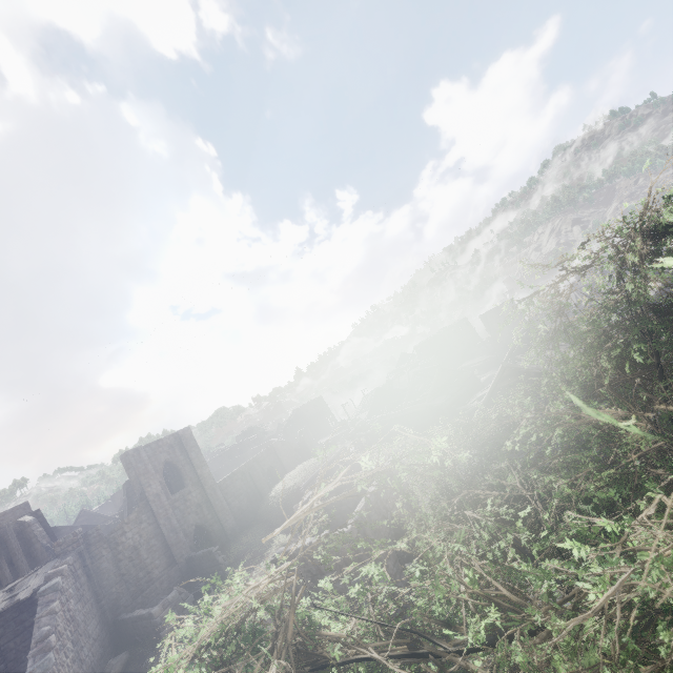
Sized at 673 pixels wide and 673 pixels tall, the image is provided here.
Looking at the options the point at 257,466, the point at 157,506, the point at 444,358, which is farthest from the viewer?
the point at 444,358

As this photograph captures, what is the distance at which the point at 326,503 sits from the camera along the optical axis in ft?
5.25

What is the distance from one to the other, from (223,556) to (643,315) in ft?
95.7

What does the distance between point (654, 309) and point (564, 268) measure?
1062 millimetres

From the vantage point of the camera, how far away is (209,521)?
2950 centimetres

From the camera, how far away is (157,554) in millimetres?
25281

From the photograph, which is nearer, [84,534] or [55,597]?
[55,597]

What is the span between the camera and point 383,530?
13.8 metres

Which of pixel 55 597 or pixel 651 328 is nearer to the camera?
pixel 651 328

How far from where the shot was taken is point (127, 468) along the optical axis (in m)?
27.2

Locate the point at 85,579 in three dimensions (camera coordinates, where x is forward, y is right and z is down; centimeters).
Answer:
(2098, -1564, 1518)

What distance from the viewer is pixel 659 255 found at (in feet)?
10.4

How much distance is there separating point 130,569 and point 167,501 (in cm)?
495

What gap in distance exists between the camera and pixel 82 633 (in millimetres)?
18047

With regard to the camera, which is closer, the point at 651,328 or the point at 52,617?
the point at 651,328

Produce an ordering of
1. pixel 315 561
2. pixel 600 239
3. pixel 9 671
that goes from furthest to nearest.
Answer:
pixel 9 671 > pixel 315 561 > pixel 600 239

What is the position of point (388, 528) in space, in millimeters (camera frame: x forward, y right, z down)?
(14133, 2186, 8060)

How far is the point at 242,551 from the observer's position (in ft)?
89.2

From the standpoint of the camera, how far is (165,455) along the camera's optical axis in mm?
29453

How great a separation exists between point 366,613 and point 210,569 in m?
29.2

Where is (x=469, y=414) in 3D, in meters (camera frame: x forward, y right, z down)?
(31.62, 12.50, 7.36)

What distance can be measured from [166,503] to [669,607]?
32718mm

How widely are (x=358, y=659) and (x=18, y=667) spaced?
102 ft
